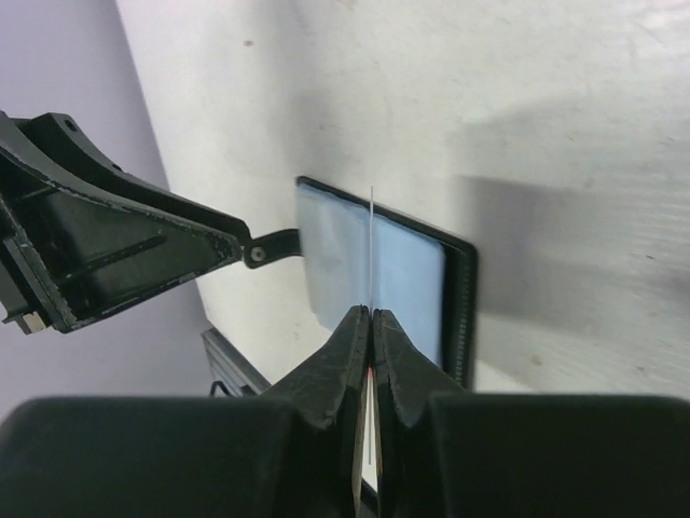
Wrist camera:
Query: Say the depth of pixel (x=598, y=41). [millimetres] Number only.
Result: 127
Query: Is pixel (x=232, y=78) nearer to the camera than pixel (x=31, y=253), or the other way round?
Result: pixel (x=31, y=253)
Query: Out of pixel (x=537, y=312) and pixel (x=130, y=231), which one is the farther away?
Result: pixel (x=130, y=231)
Query: Please identify which of pixel (x=527, y=144) and pixel (x=411, y=326) is nearest the camera.
Result: pixel (x=527, y=144)
Query: what's the real distance pixel (x=130, y=231) to pixel (x=537, y=312)
[millimetres] Number only.
Result: 186
